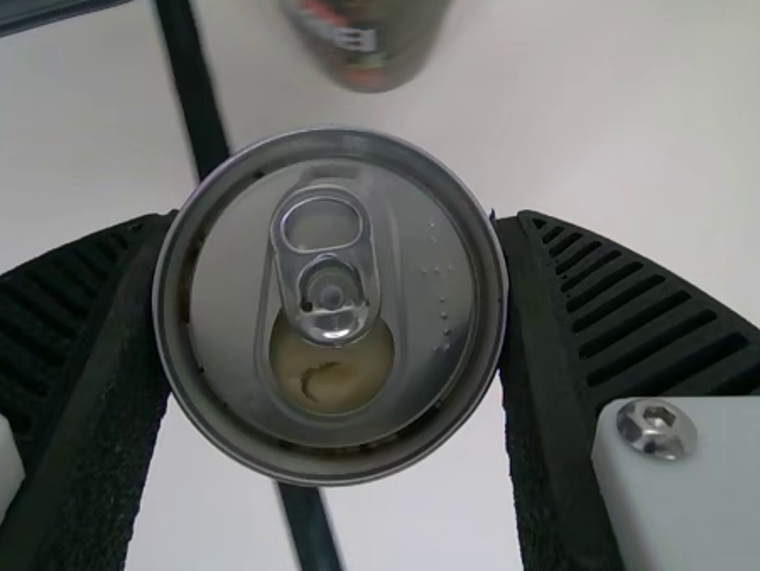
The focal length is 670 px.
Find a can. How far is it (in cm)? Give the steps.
Position in the image: (331, 272)
Opposite edges: (330, 129), (330, 485)
Size in the image = 485 - 129 = 356 px
Actual size ≈ 5.2 cm
Depth = focal length * actual size / size in the image = 670 * 5.2 / 356 = 9.8 cm
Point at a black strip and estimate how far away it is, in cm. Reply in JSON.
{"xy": [303, 502], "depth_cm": 28.0}
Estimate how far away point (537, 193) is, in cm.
30.1
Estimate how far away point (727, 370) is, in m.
0.075
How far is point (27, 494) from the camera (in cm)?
6.4
